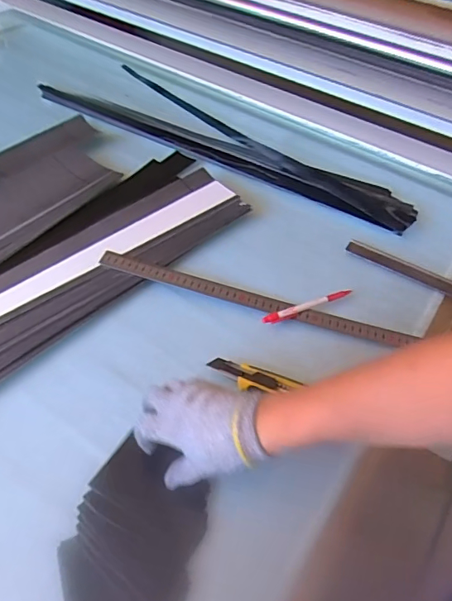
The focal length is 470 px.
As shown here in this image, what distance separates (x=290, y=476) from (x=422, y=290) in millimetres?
351

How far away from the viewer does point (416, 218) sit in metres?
0.781

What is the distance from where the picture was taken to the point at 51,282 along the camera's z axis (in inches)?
24.32

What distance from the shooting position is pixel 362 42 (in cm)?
82.2

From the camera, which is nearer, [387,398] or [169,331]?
[387,398]

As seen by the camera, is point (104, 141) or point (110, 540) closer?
point (110, 540)

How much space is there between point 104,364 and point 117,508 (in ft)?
0.567

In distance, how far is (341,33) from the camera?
2.730 feet

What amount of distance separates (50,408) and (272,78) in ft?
2.729

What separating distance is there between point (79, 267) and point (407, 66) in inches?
25.18

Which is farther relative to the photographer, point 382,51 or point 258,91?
point 258,91

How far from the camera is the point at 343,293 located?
0.652 meters

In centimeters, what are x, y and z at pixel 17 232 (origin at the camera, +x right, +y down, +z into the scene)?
(-29.7, -9.7, 67.6)

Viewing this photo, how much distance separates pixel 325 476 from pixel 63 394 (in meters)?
0.300

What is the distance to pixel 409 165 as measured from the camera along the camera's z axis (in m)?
0.880

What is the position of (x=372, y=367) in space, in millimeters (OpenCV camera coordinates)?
(117, 54, 380)

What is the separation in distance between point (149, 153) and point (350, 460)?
2.092 feet

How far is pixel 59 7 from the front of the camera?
131.5 centimetres

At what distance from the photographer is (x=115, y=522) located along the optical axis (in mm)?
443

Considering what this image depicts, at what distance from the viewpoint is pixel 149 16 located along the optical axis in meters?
1.076

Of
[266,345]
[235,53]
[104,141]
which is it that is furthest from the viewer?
[235,53]

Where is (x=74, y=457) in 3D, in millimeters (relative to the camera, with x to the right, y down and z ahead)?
(-159, 165, 498)

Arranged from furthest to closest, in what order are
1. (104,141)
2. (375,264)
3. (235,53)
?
(235,53), (104,141), (375,264)
